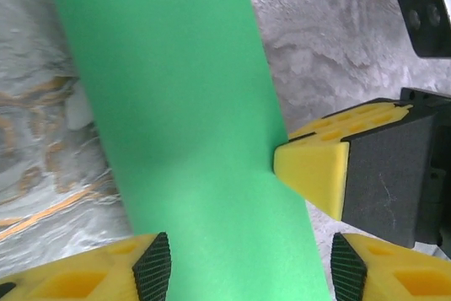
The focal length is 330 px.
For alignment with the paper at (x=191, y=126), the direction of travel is left.
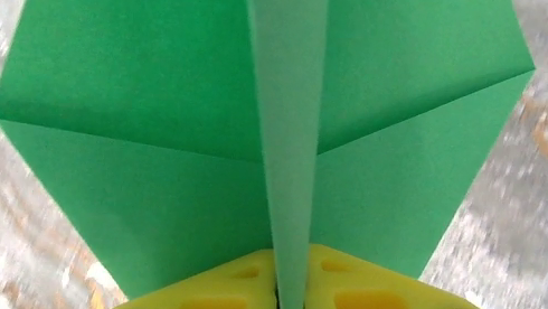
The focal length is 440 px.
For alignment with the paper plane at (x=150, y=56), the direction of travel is left.
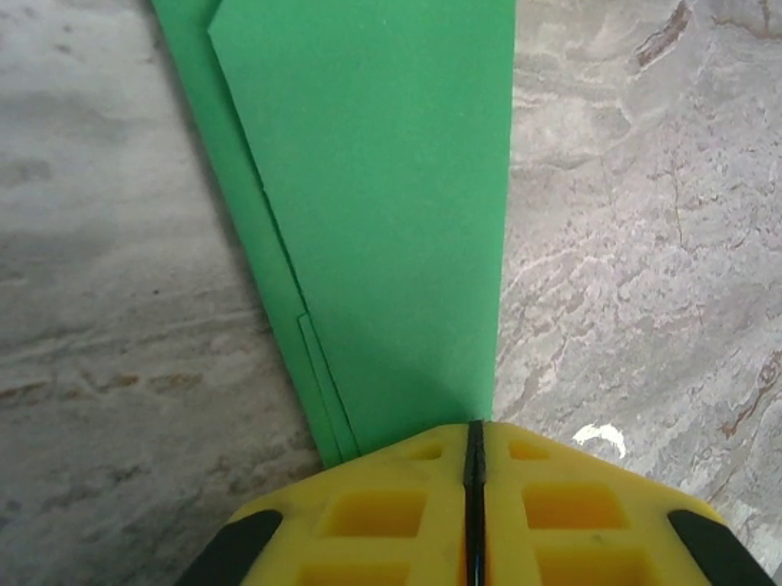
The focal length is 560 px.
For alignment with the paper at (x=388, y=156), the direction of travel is left.
